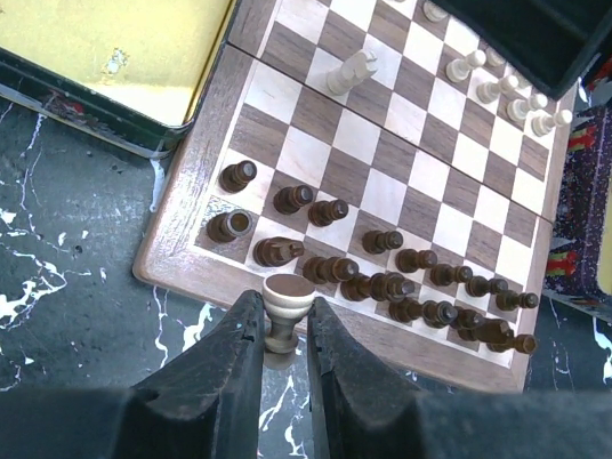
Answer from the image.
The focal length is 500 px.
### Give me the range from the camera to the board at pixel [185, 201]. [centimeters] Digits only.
26.7

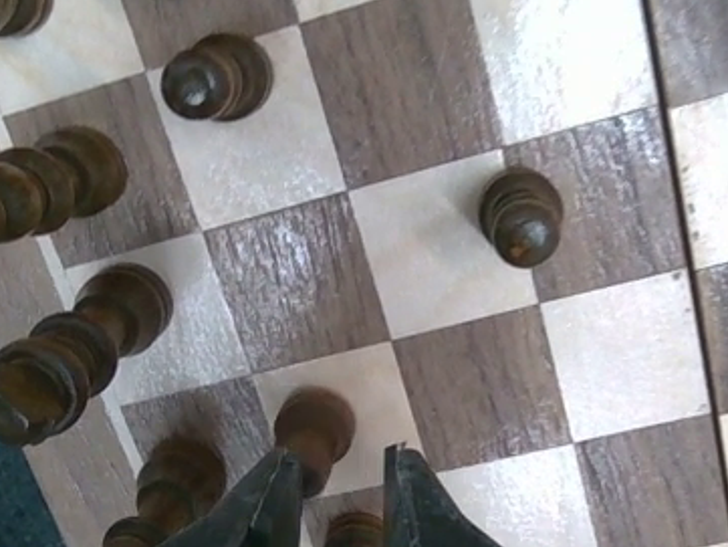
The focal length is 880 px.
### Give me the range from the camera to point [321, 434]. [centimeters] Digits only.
17.3

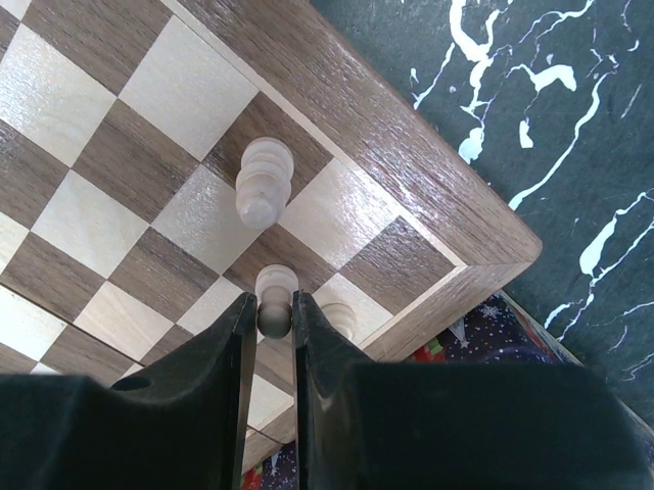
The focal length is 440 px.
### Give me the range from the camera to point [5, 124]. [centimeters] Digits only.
12.9

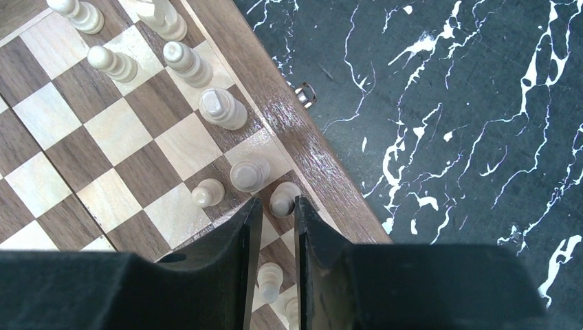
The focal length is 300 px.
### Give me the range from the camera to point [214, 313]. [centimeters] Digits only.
6.3

